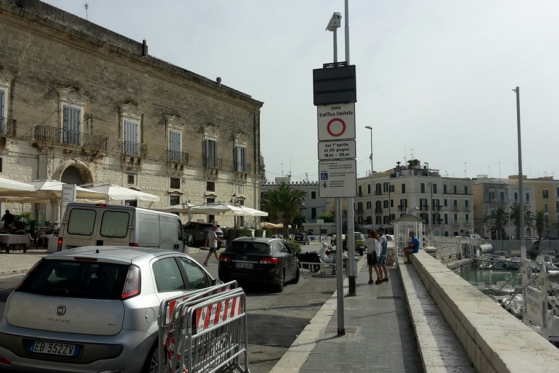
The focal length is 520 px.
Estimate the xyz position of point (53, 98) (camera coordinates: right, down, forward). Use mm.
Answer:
(-12662, -4922, 29230)

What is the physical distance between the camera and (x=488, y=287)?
104 feet

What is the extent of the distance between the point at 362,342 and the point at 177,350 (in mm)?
3715

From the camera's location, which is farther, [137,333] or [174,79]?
[174,79]

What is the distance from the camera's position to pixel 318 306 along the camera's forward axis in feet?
38.9

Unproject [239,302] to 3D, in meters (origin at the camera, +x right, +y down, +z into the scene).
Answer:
(-0.45, 1.32, 5.93)

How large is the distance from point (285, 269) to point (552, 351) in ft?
35.4

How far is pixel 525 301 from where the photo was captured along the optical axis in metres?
16.8

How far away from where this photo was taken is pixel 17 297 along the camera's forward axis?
5.25 m

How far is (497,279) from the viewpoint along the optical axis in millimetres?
47414

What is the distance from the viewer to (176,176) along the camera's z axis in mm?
38440

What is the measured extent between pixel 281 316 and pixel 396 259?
13.7m

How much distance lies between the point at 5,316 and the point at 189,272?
6.84 ft

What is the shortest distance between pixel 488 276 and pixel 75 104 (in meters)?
38.2

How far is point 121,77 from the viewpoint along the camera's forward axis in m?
34.0

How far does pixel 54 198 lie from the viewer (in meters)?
22.4

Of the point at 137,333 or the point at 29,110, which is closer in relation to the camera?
the point at 137,333

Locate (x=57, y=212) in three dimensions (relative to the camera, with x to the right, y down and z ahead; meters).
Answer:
(-12.02, 1.43, 28.29)

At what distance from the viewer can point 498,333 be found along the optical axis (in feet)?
15.5

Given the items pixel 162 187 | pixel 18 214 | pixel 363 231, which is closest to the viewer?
pixel 18 214

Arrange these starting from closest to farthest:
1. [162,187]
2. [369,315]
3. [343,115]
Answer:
1. [343,115]
2. [369,315]
3. [162,187]

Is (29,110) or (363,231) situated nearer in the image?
(29,110)

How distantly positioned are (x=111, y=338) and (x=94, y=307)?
0.35m
